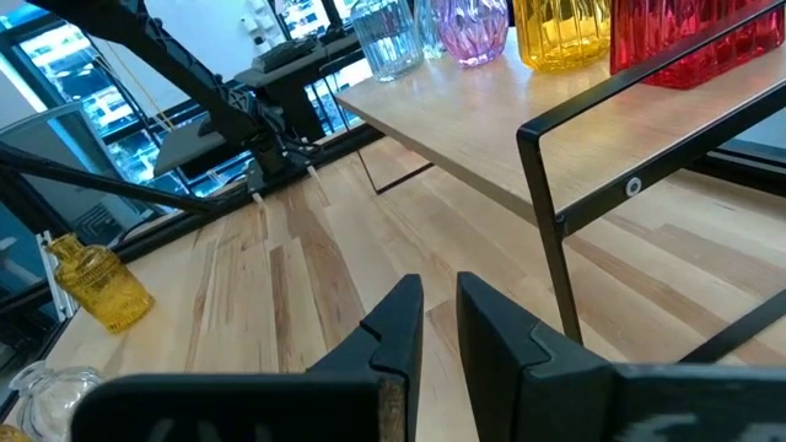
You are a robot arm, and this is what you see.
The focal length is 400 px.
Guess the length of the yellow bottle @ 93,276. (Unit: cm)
about 13.0 centimetres
